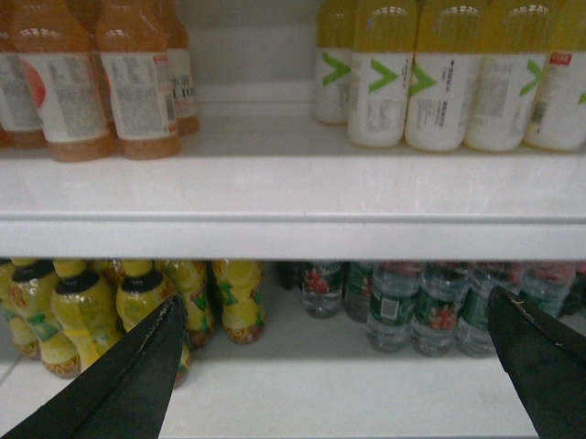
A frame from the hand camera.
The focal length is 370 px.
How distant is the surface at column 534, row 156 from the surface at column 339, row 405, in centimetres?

about 38.0cm

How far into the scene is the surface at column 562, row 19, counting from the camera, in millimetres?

about 359mm

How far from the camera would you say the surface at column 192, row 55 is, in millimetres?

about 528mm

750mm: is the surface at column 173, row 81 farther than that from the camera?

no

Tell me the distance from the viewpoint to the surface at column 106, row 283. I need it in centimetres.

about 43.6cm

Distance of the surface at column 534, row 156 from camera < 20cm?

no

